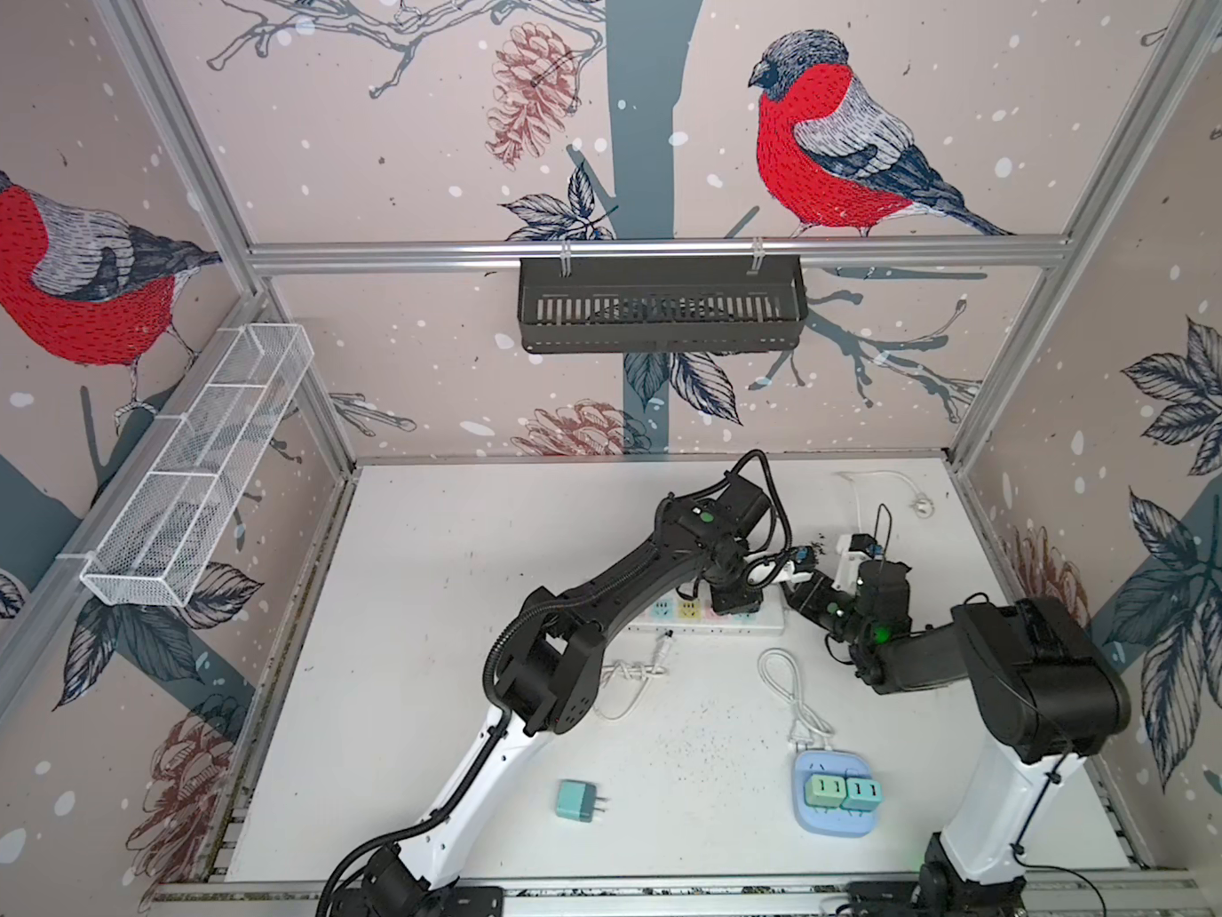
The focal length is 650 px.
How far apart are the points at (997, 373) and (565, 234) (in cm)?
76.9
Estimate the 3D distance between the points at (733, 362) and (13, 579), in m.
0.982
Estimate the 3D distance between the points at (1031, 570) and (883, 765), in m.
0.452
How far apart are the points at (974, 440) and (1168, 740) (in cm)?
58.9
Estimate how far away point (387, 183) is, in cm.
88.7
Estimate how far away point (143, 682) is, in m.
0.783
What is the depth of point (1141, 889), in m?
0.780
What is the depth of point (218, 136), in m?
0.831
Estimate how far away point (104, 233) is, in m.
0.722
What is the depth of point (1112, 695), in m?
0.517
